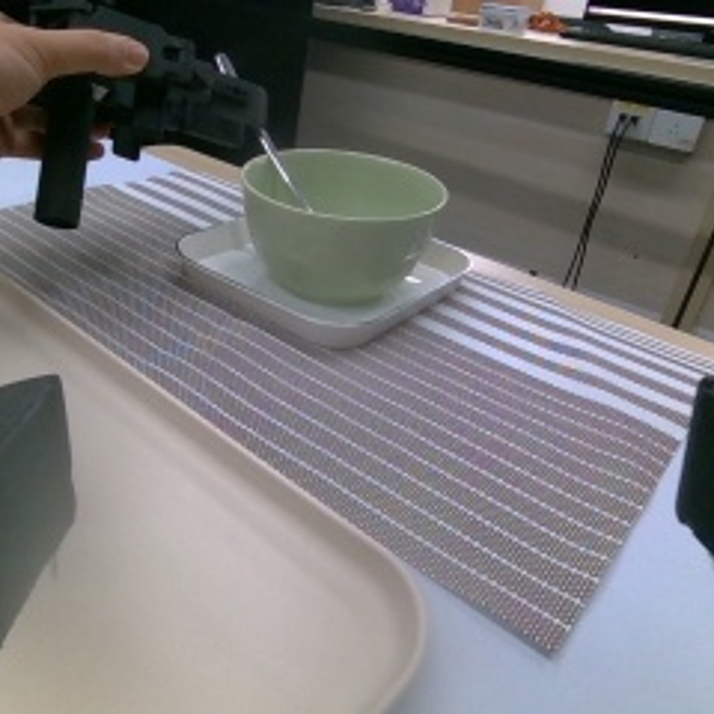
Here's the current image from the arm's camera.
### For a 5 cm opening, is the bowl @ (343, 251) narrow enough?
no

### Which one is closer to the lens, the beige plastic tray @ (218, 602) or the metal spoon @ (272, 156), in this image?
the beige plastic tray

